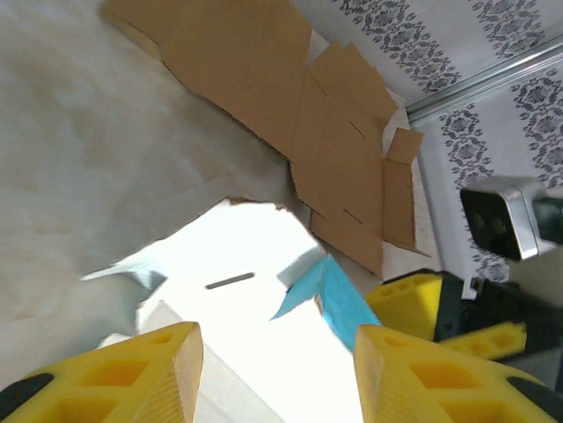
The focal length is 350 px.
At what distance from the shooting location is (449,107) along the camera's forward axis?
2.323ft

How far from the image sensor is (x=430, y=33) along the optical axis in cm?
54.7

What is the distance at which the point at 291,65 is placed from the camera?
1.332 ft

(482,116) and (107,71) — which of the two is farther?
(482,116)

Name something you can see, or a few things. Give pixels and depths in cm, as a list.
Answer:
- white inner panel (256,308): 19.5 cm

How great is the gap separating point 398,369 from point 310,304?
7.6 centimetres

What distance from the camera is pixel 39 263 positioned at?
0.183m

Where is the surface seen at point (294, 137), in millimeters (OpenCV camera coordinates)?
(20, -84, 376)

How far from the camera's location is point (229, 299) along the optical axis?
201mm

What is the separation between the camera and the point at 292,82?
400 mm

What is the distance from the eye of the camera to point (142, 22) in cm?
26.5

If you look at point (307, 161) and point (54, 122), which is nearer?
point (54, 122)

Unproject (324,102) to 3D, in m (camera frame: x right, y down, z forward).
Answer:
(0.062, -0.144, 0.445)

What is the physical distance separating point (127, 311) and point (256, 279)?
91 mm

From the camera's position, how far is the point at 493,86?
0.654 metres

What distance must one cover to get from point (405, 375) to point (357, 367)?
0.095 ft

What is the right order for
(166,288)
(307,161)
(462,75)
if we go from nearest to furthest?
(166,288) < (307,161) < (462,75)
